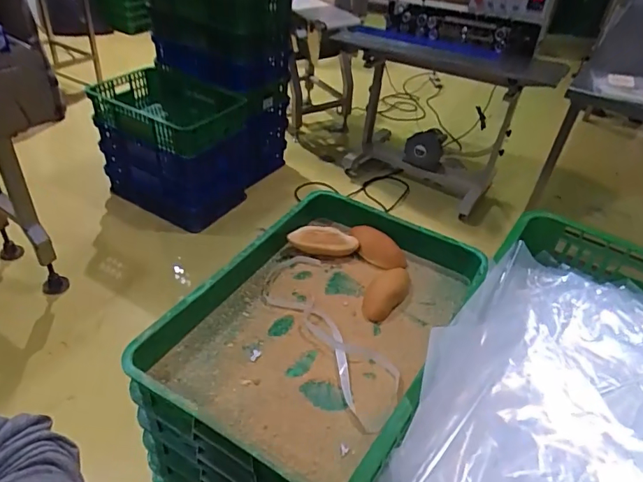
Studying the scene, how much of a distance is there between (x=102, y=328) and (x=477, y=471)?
178.1 centimetres

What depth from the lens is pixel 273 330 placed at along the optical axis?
871 mm

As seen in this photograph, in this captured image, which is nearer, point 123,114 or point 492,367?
point 492,367

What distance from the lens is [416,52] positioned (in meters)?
2.06

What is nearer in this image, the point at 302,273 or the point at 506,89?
the point at 302,273

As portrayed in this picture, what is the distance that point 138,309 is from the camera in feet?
6.30

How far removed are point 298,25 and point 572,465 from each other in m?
2.35

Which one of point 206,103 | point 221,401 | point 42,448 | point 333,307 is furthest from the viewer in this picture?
point 206,103

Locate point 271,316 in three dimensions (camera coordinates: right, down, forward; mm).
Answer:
(-95, 145, 902)

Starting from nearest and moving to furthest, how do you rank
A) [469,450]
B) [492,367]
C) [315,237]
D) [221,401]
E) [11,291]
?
1. [469,450]
2. [492,367]
3. [221,401]
4. [315,237]
5. [11,291]

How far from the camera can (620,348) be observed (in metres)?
0.61

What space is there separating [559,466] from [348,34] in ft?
6.44

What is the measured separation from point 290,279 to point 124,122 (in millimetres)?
1355

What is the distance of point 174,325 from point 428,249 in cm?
56.1

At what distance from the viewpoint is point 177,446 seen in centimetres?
75.2

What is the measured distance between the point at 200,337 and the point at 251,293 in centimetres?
13.4

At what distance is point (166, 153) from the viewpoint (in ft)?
6.55

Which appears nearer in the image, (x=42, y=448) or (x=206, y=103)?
(x=42, y=448)

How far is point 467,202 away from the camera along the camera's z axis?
2.56 metres

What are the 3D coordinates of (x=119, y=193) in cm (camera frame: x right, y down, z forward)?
(-97.5, -23.1, 227.8)

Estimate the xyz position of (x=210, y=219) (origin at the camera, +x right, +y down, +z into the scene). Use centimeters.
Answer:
(-53.9, -10.4, 230.1)

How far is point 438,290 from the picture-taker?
38.43 inches

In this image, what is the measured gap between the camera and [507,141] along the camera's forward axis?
2.41 m
